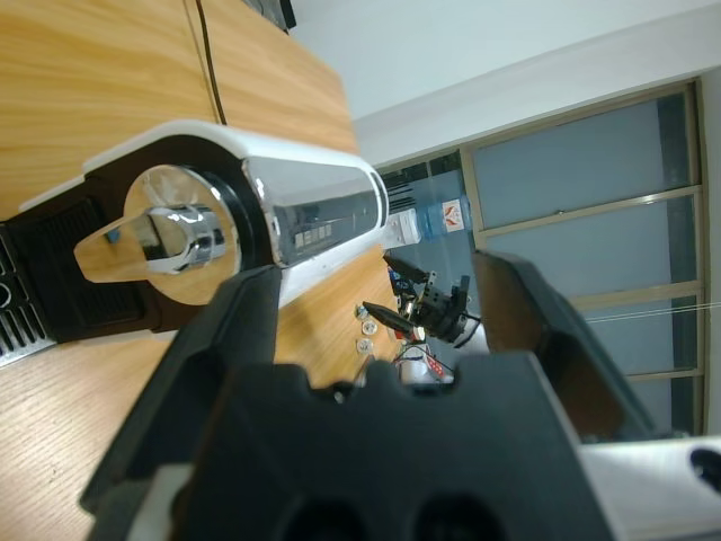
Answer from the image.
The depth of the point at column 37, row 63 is 9.8 inches.
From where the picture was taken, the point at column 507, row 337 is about 3.9 inches away.
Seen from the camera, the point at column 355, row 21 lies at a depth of 84.8 inches.
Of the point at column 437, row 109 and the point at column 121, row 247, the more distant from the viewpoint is the point at column 437, row 109.
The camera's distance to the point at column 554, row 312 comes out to 3.1 inches.
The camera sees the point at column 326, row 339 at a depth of 24.7 inches.
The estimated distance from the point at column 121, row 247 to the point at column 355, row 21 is 104.5 inches.
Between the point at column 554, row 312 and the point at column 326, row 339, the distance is 22.4 inches.
